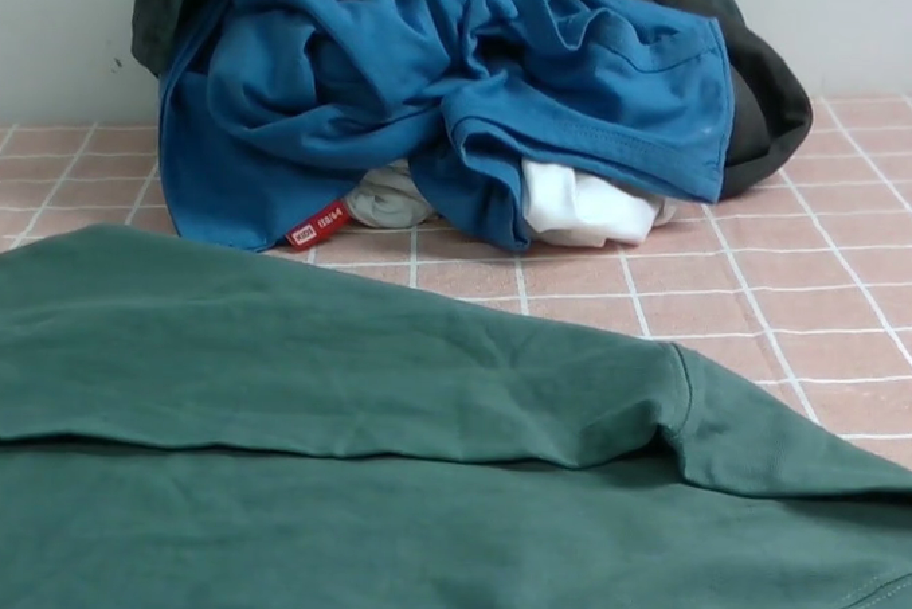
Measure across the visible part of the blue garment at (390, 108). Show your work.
Physical size ≈ 27.0 cm
Opposite edges: (161, 108), (732, 108)
Size in pixels = 732 - 161 = 571 px
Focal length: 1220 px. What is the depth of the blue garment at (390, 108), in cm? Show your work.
Depth = focal length · physical size / size in pixels = 1220 · 27.0 / 571 = 57.7 cm
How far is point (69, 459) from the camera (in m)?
0.436
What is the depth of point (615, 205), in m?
0.562
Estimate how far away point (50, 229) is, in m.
0.627
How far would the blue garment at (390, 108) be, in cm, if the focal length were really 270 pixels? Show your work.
Depth = focal length · physical size / size in pixels = 270 · 27.0 / 571 = 12.8 cm
